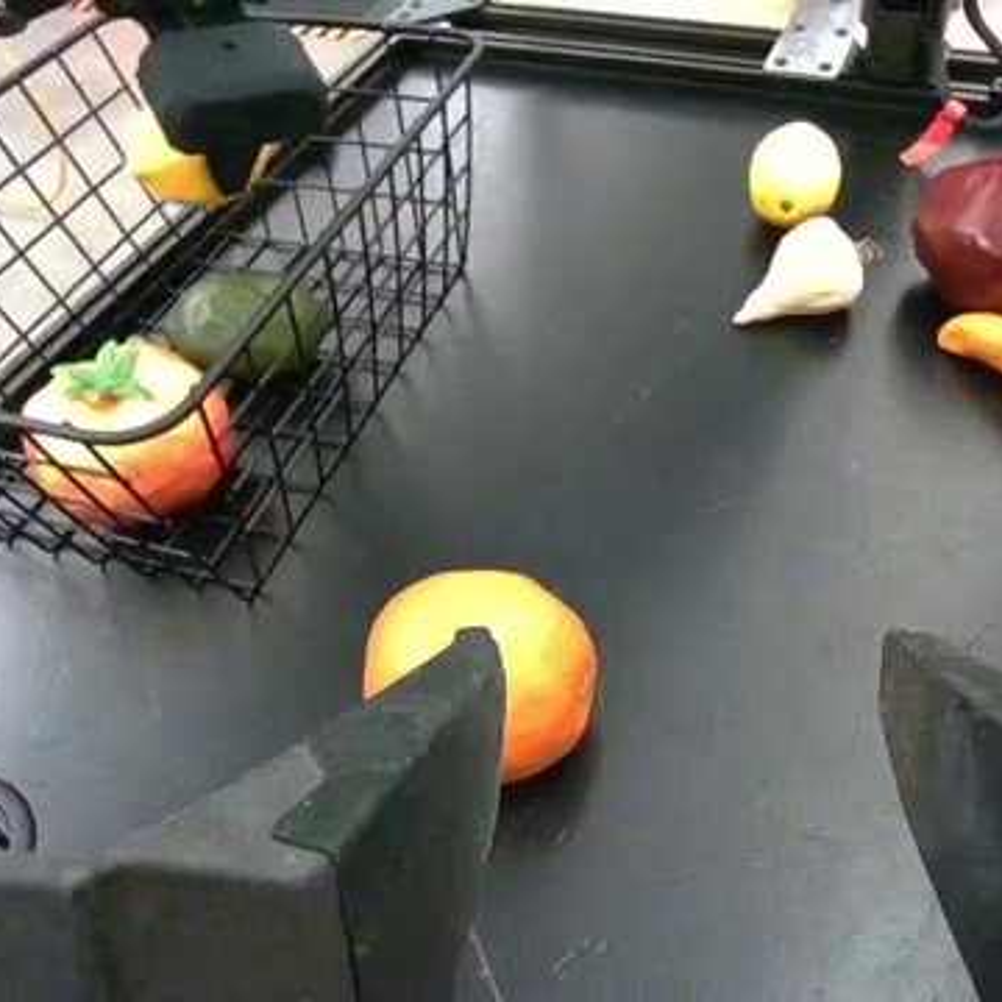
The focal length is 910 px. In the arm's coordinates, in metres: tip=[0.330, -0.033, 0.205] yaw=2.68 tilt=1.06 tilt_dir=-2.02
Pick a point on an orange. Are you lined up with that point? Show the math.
Orange: at (544, 669)
Spot straight below the gripper: below the image
Offset right in the image ≈ -0.036 m
Offset up in the image ≈ 0.090 m
Image right, in the arm's axes = (cos(yaw), sin(yaw)) = (cos(2.68), sin(2.68)) = (-0.895, 0.445)
Image up, in the arm's axes = (-sin(yaw), cos(yaw)) = (-0.445, -0.895)
Move = offset right × image right + offset up × image up = -0.036 × (-0.895, 0.445) + 0.090 × (-0.445, -0.895) = (-0.008, -0.097) m
Target = tip + move = (0.330, -0.033) + (-0.008, -0.097) = (0.322, -0.130) m
Length of the move = √((-0.008)² + (-0.097)²) = 0.097 m
Lined up (within 0.02 m)? 0.097 ≥ 0.02, so no
